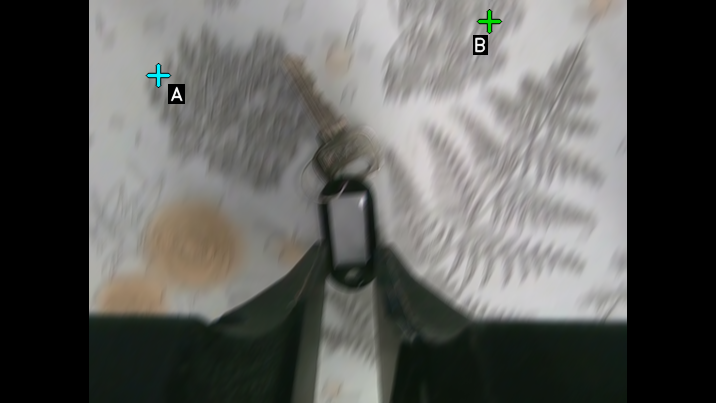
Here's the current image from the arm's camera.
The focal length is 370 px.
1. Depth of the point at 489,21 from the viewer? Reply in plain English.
Close to 5.2 in.
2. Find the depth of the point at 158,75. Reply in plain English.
The camera is 5.4 in from the point at 158,75.
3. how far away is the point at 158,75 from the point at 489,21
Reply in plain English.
Roughly 4.9 in in a straight line.
